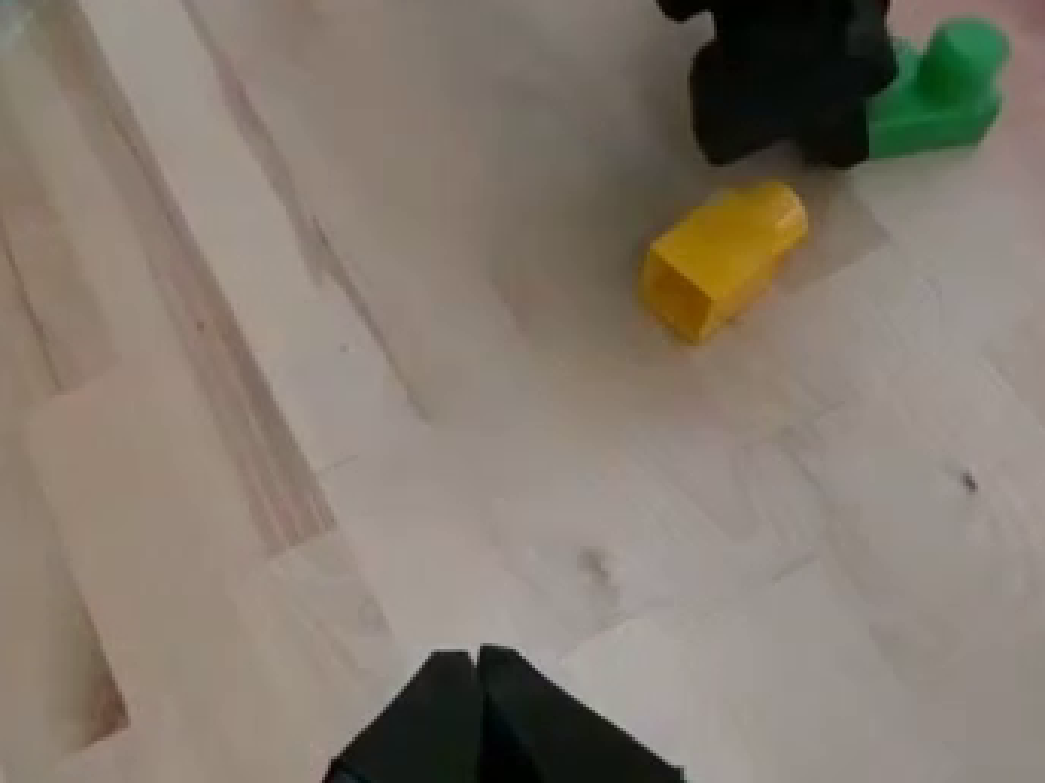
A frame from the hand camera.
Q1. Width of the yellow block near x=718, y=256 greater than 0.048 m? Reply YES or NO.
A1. NO

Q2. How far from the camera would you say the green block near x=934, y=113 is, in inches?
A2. Its depth is about 14.3 in.

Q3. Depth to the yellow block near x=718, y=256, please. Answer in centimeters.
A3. Somewhere near 33.9 cm.

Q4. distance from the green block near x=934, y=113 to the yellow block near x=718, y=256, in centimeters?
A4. ~11.0 cm

